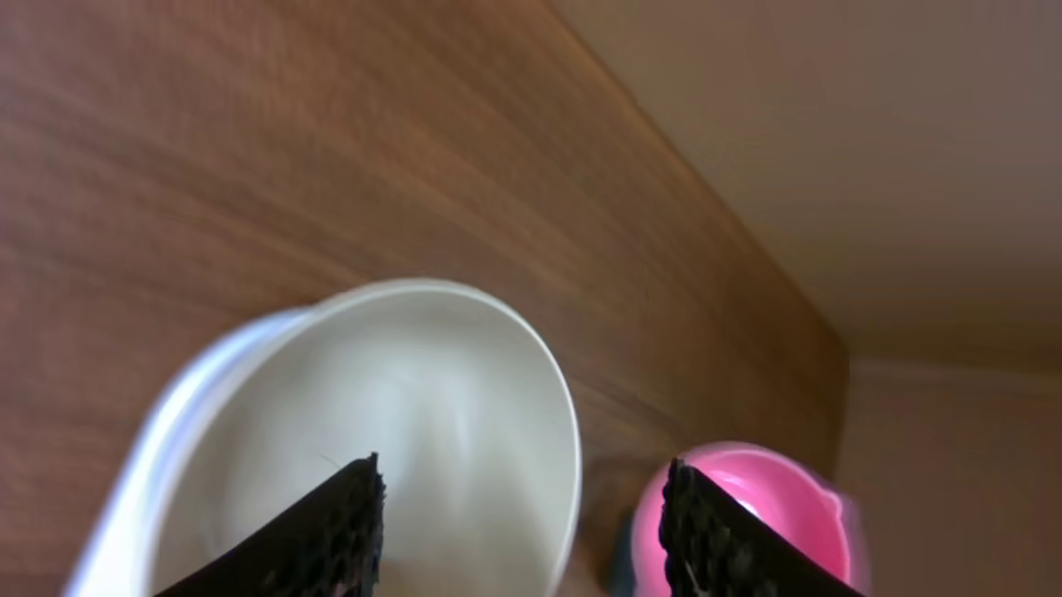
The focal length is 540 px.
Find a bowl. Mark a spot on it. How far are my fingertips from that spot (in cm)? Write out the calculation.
Where the fingertips would meet: at (527, 491), depth ~ 9.5 cm
Bowl: at (407, 373), depth ~ 25.2 cm
Forward = object depth - fingertip depth = 25.2 - 9.5 = 15.7 cm
Right of the fingertips ~ -5.8 cm
Down from the fingertips ~ 0.1 cm
Straight-line distance = sqrt(forward**2 + right**2 + down**2) = sqrt(15.7**2 + (-5.8)**2 + 0.1**2) = 16.7 cm
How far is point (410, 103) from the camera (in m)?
0.301
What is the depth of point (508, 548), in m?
0.254
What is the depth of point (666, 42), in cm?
37.8
